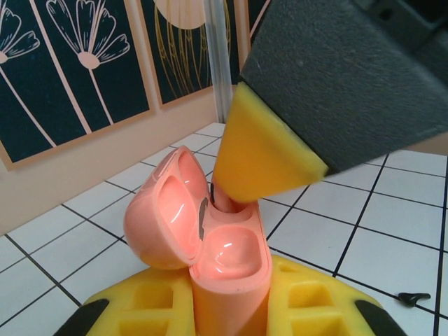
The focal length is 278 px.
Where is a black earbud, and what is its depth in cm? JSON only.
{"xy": [411, 297], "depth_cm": 28.9}
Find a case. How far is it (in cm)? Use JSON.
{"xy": [231, 259], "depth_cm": 7.7}
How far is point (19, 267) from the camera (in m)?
0.403
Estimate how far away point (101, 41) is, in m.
0.551
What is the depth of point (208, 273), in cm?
7.2
